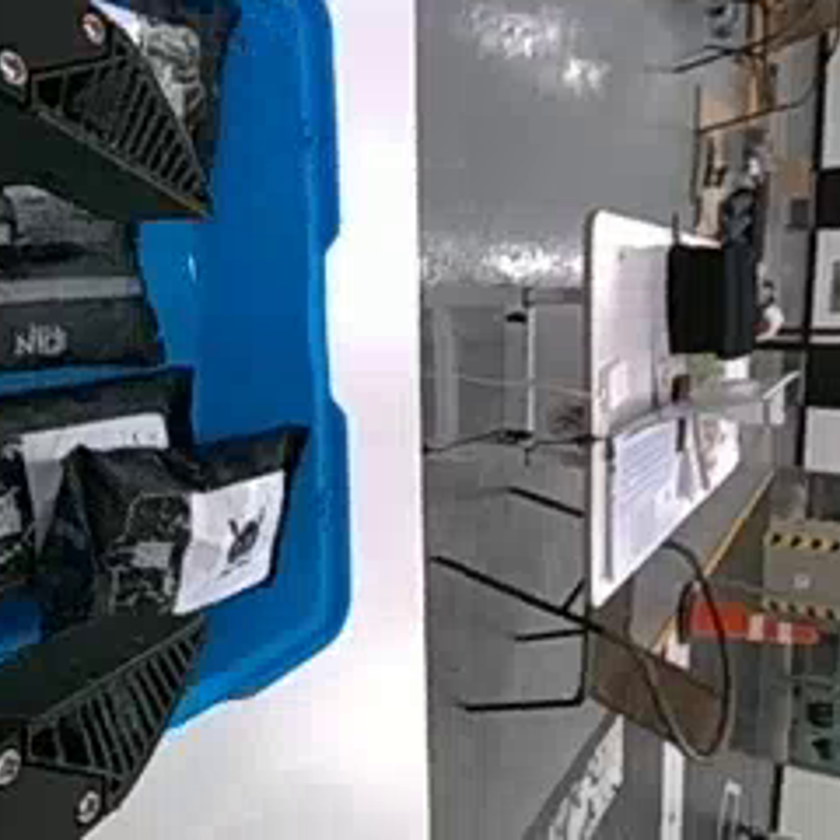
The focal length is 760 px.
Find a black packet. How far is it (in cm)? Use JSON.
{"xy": [166, 523], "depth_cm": 29.3}
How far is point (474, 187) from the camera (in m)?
2.19
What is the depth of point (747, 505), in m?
7.10
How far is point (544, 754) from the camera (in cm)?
295.2
